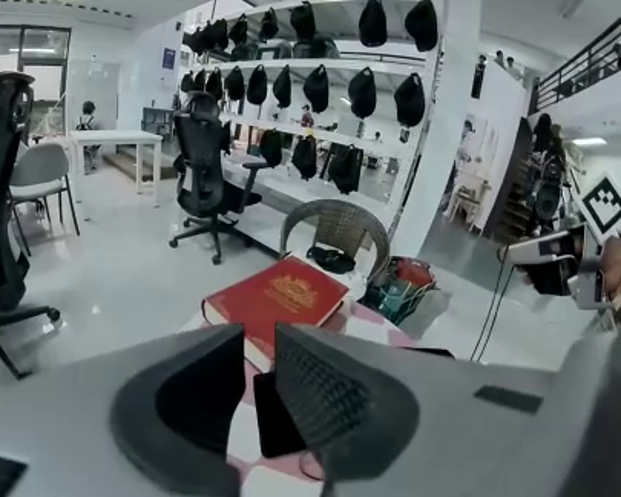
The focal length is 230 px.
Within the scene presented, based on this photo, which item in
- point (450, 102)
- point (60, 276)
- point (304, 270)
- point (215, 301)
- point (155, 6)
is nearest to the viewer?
point (215, 301)

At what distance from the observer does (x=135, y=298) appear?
1.078 m

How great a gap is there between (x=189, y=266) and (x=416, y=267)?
4.749 feet

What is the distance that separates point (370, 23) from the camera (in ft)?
2.809

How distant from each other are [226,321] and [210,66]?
1963mm

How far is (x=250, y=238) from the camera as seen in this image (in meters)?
1.994

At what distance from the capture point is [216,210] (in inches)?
56.44

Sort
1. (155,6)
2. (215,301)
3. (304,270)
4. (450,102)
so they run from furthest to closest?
1. (155,6)
2. (450,102)
3. (304,270)
4. (215,301)

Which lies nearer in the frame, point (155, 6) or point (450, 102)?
point (450, 102)

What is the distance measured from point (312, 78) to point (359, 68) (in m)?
0.267

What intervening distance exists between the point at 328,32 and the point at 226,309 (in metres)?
2.076

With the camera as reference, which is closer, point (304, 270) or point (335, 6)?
point (304, 270)

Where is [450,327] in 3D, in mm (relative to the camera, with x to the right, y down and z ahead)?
(1046, 598, 1663)

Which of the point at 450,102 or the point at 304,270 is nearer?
the point at 304,270

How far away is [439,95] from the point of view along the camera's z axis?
1265 mm

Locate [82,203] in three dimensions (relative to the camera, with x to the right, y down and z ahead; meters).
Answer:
(-2.304, -0.390, 1.604)

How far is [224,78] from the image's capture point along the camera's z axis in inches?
54.33

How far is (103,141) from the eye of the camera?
128.8cm

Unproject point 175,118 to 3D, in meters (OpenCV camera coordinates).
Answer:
(-0.873, -0.860, 1.200)

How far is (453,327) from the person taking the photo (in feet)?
5.479

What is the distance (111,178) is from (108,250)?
6.103 feet

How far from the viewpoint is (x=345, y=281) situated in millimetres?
1111

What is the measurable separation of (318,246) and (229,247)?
0.823 m
